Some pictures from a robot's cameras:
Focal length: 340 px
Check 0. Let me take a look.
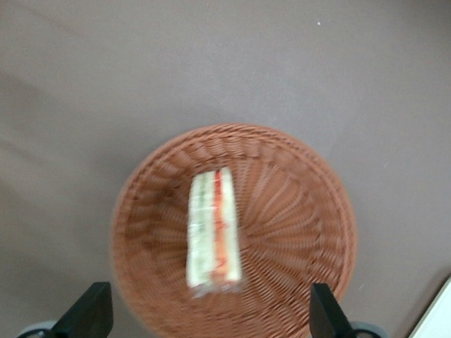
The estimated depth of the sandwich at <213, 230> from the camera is 35.0 cm.
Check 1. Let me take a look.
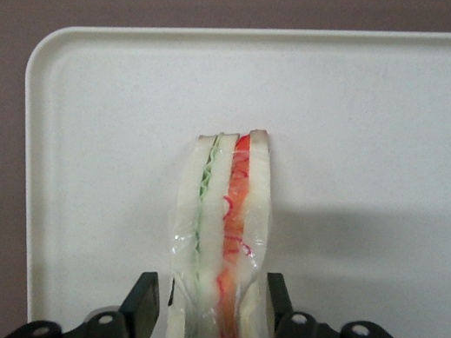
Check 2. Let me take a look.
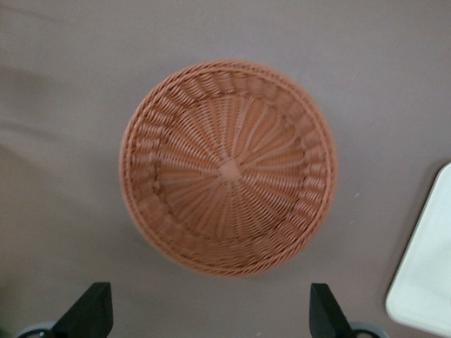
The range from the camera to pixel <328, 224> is 50.6 cm.
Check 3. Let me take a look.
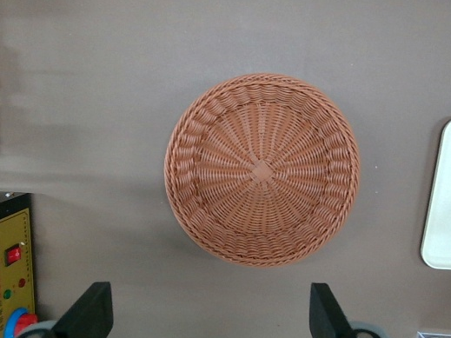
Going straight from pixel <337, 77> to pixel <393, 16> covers 12.5 cm.
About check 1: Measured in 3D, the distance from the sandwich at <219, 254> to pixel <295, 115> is 10.7 cm.
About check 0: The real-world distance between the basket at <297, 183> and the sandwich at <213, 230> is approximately 14.0 cm.
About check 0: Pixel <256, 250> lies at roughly 43.6 cm from the camera.
